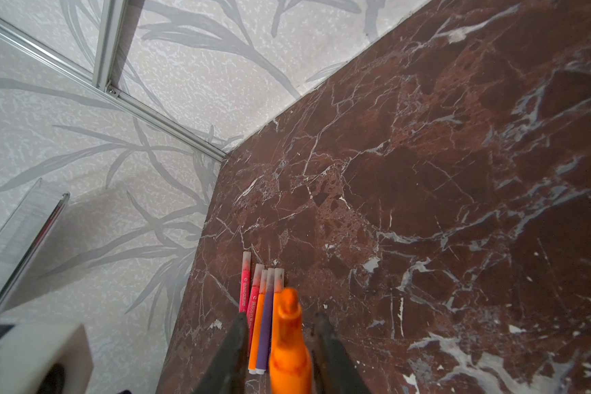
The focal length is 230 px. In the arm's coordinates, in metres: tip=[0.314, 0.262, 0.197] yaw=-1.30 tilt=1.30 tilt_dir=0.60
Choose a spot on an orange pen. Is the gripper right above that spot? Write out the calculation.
Orange pen: at (264, 272)
Going straight down, the gripper lands at: (446, 355)
Error right in the picture ≈ -0.220 m
Error up in the picture ≈ 0.123 m
Picture right, in the arm's axes = (cos(yaw), sin(yaw)) = (cos(-1.30), sin(-1.30)) = (0.267, -0.964)
Picture up, in the arm's axes = (-sin(yaw), cos(yaw)) = (0.964, 0.267)
Move = error right * picture right + error up * picture up = -0.220 * (0.267, -0.964) + 0.123 * (0.964, 0.267) = (0.060, 0.245) m
New position = tip + move = (0.314, 0.262) + (0.060, 0.245) = (0.374, 0.507) m
Length of the move = sqrt(0.060^2 + 0.245^2) = 0.252 m
Lined up (within 0.02 m)? 0.252 >= 0.02, so no
